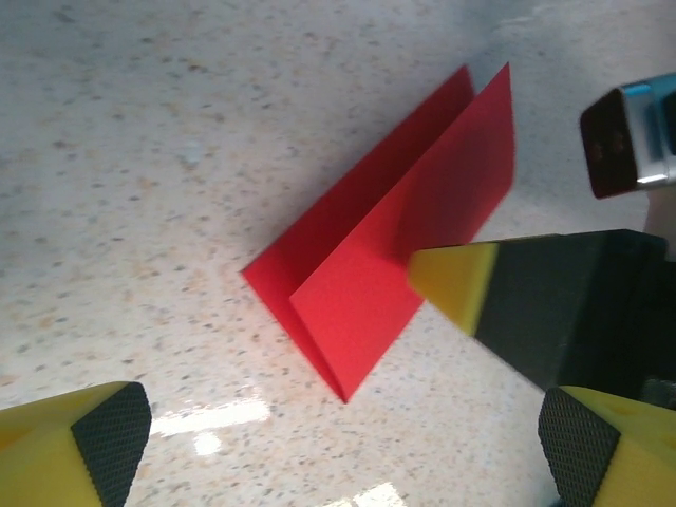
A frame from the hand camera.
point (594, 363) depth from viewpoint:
14.3 centimetres
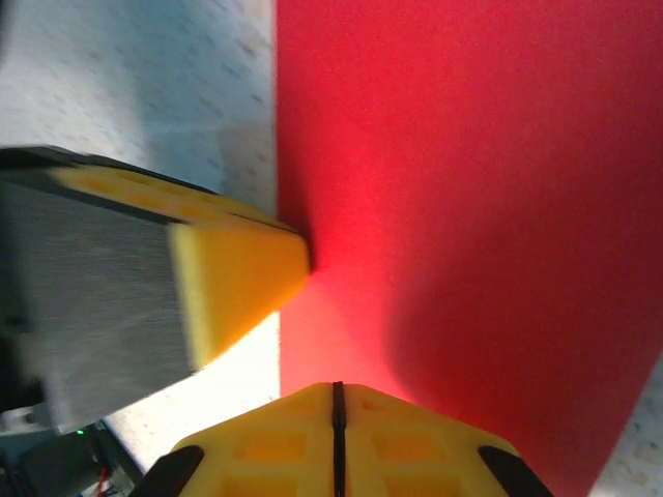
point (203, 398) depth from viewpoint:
20.6 centimetres
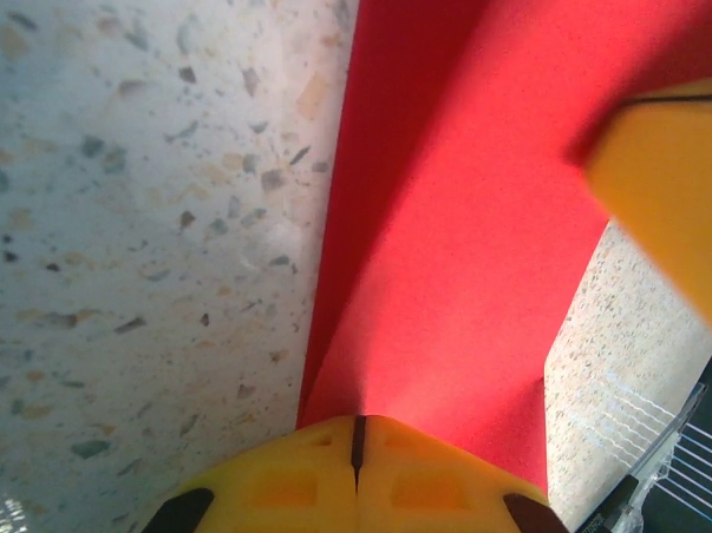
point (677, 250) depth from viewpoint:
6.9 centimetres
